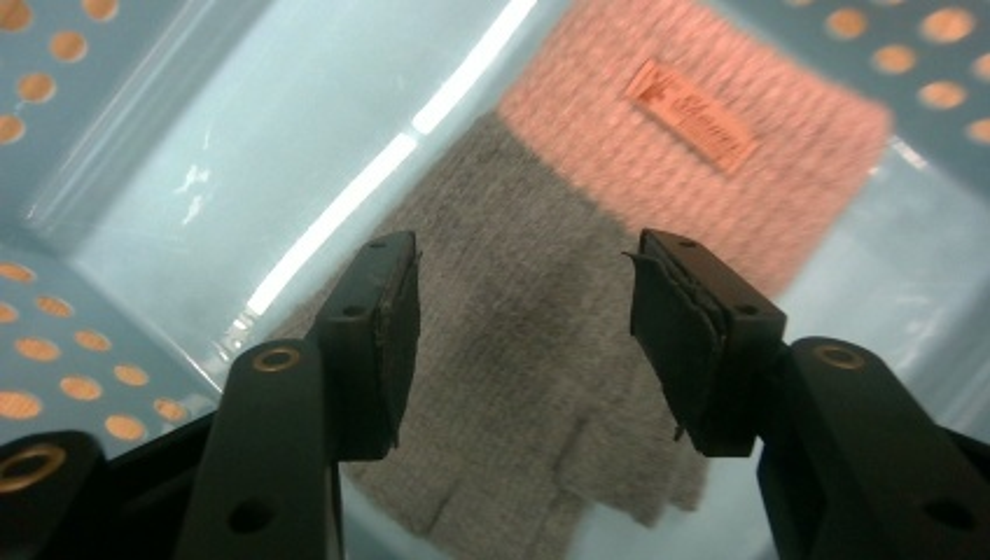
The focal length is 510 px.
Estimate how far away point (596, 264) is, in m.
0.153
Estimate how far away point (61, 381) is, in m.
0.126
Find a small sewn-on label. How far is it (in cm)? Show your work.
Location: (664, 94)
Edge pixels: (637, 72), (746, 156)
Size in pixels = √((746 - 637)² + (156 - 72)²) = 138 px
Real size ≈ 4.1 cm
Depth = focal length × real size / size in pixels = 510 × 4.1 / 138 = 15.2 cm
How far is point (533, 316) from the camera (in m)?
0.152
